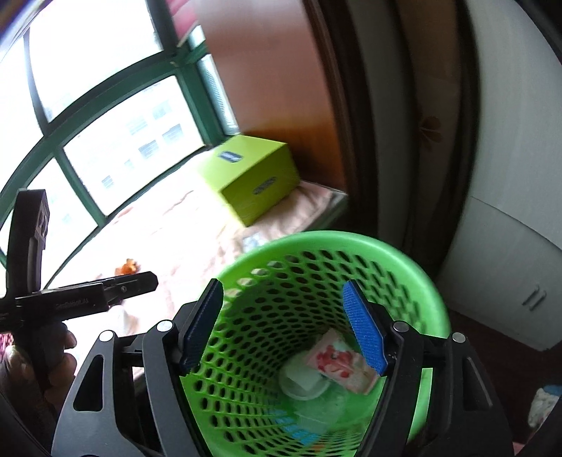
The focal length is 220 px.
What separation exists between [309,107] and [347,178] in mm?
133

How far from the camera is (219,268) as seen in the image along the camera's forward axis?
32.5 centimetres

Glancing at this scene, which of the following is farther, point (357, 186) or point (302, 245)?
point (357, 186)

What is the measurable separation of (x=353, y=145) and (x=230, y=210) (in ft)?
0.743

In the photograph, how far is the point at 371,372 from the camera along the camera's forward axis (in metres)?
0.271

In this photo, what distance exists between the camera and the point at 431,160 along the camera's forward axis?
47.4 centimetres

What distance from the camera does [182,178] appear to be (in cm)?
70.6

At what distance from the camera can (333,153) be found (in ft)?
1.081

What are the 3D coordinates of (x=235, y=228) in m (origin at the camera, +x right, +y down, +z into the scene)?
(-0.085, 0.002, 0.387)

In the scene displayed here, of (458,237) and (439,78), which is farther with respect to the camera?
(458,237)

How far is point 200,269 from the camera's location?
0.337m

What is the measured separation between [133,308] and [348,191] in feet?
1.484

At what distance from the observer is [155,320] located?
11.02 inches

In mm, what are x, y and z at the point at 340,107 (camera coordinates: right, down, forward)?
(82, -173, 270)

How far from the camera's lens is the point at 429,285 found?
0.156m

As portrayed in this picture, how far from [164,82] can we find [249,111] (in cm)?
61.9

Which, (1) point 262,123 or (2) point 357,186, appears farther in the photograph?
(1) point 262,123
